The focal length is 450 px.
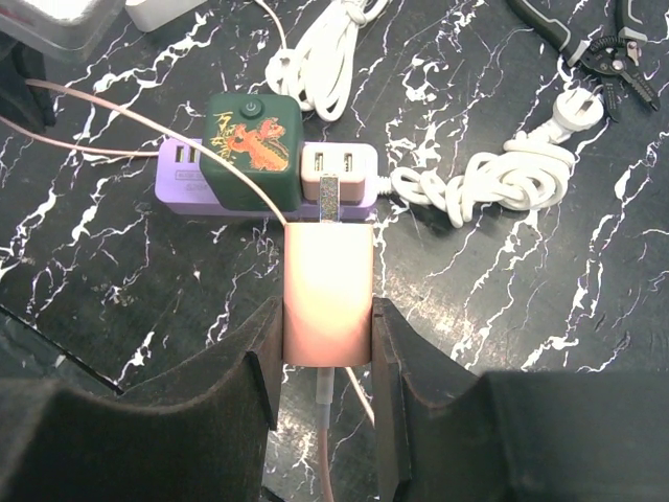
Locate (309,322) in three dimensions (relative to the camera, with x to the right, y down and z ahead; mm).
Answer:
(-7, 20, 130)

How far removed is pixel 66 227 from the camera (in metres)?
0.353

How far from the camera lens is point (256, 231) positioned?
350 mm

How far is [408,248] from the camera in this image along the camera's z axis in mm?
347

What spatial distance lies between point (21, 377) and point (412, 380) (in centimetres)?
35.9

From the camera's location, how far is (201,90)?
0.374 metres

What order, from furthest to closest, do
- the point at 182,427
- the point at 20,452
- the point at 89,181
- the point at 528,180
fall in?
the point at 89,181 > the point at 528,180 > the point at 182,427 > the point at 20,452

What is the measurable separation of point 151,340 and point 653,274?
38.6 cm

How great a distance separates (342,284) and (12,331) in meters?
0.325

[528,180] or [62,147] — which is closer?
[528,180]

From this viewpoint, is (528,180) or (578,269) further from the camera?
(578,269)

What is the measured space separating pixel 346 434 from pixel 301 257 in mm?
231

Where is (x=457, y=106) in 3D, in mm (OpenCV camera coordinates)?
(101, -119, 369)

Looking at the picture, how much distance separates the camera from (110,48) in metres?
0.382

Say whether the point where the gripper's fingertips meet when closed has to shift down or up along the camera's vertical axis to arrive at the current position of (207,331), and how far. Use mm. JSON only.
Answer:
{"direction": "down", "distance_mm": 40}

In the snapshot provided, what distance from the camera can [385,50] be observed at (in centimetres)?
38.0

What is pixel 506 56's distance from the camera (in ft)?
1.238

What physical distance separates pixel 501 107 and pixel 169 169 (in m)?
0.265

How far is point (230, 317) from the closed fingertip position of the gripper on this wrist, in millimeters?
205

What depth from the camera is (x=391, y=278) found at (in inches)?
13.47

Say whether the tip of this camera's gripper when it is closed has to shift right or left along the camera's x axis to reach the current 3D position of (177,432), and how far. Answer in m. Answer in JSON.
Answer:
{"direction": "left", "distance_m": 0.017}

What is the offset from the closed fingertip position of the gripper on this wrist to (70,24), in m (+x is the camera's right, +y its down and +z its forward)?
(-0.086, -0.095, 0.005)

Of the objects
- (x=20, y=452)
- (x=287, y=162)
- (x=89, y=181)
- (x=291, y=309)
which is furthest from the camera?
(x=89, y=181)

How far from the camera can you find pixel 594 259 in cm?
34.3

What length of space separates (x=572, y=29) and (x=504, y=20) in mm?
59

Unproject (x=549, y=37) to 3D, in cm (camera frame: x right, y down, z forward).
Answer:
(18.2, -18.1, 37.6)

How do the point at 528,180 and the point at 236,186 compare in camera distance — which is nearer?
the point at 236,186
